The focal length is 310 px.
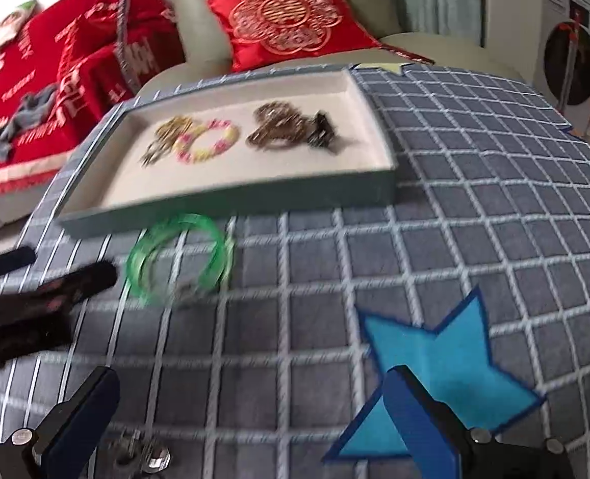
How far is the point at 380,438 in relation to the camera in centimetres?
12.9

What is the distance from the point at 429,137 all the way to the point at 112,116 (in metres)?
0.473

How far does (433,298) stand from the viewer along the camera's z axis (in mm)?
175

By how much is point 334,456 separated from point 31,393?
0.222m

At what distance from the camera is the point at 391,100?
13.33 inches

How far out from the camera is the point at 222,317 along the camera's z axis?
182 millimetres

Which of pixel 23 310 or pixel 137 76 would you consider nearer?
pixel 23 310

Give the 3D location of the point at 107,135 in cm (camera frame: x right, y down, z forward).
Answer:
(-21.8, -13.3, 31.4)

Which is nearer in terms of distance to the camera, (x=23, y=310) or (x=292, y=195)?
(x=23, y=310)

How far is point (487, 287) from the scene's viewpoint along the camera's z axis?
0.175 m

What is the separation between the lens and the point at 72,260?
9.18 inches

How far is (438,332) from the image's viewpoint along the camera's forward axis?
0.162 meters

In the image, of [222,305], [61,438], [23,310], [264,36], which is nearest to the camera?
[61,438]

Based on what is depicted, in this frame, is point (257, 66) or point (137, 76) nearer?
point (257, 66)

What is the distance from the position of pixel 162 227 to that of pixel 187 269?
4.4 cm

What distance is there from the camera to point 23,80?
1027mm

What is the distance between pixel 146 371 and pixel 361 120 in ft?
0.950

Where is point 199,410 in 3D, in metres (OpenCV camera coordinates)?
(-0.050, 0.092, 0.145)

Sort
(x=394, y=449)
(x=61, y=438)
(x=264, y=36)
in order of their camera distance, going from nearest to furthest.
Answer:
(x=61, y=438)
(x=394, y=449)
(x=264, y=36)

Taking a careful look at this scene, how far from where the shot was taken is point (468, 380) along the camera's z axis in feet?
0.462

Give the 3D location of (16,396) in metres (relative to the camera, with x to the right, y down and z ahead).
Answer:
(-0.218, 0.119, 0.150)

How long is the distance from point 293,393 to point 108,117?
1.701 ft

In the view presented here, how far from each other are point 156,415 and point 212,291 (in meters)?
0.086
